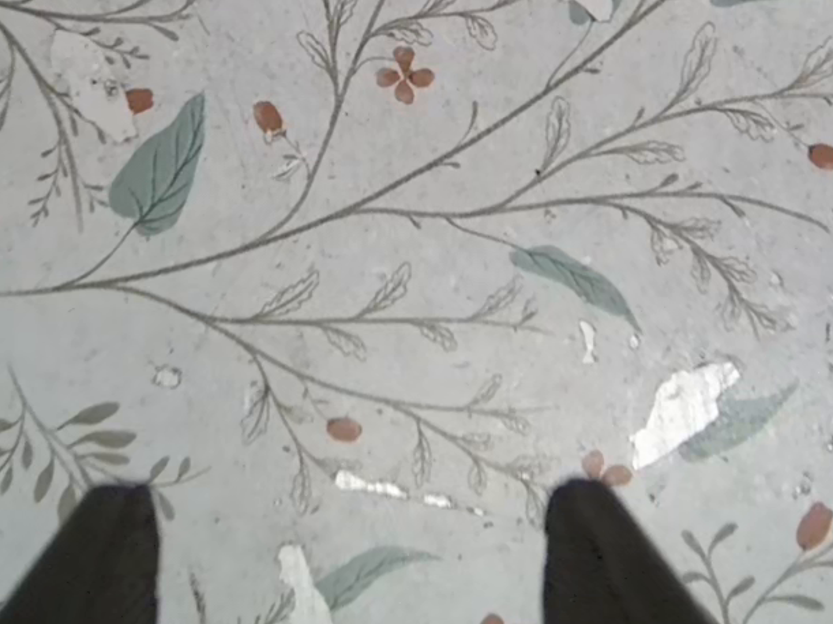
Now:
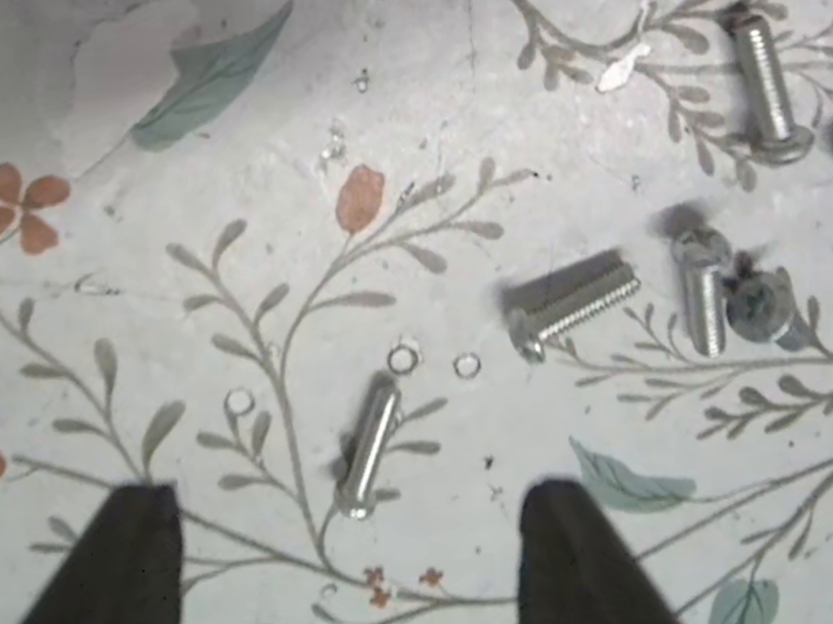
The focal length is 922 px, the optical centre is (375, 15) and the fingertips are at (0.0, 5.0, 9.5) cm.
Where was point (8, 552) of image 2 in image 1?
out of view
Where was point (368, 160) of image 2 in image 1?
[824, 499]
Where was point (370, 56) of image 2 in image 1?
out of view
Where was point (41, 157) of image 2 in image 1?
[619, 451]
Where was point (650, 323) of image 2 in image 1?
out of view
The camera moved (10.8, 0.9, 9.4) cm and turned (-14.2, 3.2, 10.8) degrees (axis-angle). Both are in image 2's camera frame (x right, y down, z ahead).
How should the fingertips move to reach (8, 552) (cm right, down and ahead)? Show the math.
In image 1: out of view, so can't triangulate
Depth by eye ≈ 16.0 cm
Right of the camera ≈ -6.3 cm
Down from the camera ≈ 8.7 cm
Offset = (right, down, depth) − fingertips = (-6.3, 8.7, 16.0) − (0.0, 5.0, 9.5) = (-6.3, 3.7, 6.5) cm
If I closed now, would that point be between the fingertips? no
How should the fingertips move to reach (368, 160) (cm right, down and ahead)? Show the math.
In image 1: (824, 499)
Lens distortion: small
Without the rotation = (824, 499) rotated by (14.2, -3.2, -10.8) degrees = (783, 154)
Disparity in x = 783 − 368 = 415 px
Pixels from centre = 783 − 375 = 408 px
Depth = (focal length × move right − pixels from centre × move ahead) / disparity = (922 × 10.8 − 408 × 9.4) / 415 = (9957.6 − 3835.2) / 415 = 6122.4 / 415 = 14.8 cm
Right of the camera = (x − centre x) × depth / focal length = (368 − 375) × 14.8 / 922 = -0.1 cm
Down from the camera = (y − centre y) × depth / focal length = (160 − 15) × 14.8 / 922 = 2.3 cm
Offset = (right, down, depth) − fingertips = (-0.1, 2.3, 14.8) − (0.0, 5.0, 9.5) = (-0.1, -2.7, 5.3) cm
If I closed now, would that point be between the fingertips? no
